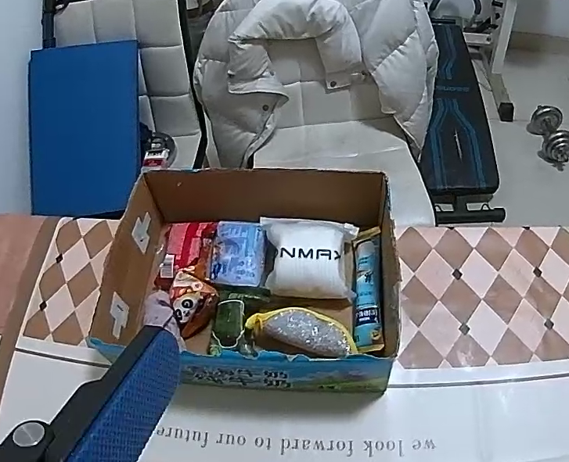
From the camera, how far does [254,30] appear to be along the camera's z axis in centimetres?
97.7

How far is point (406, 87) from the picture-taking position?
3.521ft

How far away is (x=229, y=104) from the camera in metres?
1.124

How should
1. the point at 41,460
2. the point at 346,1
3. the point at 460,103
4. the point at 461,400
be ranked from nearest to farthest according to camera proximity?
the point at 41,460
the point at 461,400
the point at 346,1
the point at 460,103

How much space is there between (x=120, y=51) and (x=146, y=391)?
1095mm

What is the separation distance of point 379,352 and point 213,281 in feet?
0.721

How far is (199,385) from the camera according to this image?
0.544m

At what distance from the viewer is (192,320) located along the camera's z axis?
0.557 meters

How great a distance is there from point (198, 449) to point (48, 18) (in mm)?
1035

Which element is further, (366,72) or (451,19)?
(451,19)

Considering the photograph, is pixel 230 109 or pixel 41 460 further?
pixel 230 109

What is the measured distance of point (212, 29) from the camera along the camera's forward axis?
1.031 m

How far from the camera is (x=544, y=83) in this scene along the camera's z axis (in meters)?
1.873

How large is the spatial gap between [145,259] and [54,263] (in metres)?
0.172

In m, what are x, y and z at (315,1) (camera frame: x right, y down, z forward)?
(0.052, -0.496, 0.963)

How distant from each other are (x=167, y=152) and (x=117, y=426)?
1.133m

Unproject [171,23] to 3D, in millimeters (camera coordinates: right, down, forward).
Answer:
(-284, -474, 1038)

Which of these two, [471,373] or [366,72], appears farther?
[366,72]

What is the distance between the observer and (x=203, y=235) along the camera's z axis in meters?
0.635

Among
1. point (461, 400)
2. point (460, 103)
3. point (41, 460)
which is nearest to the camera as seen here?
point (41, 460)

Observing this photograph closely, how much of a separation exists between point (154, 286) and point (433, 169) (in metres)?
1.098

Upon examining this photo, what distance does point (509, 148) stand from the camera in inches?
64.66

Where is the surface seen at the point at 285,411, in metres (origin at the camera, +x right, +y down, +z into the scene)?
(-0.006, 0.203, 0.520)
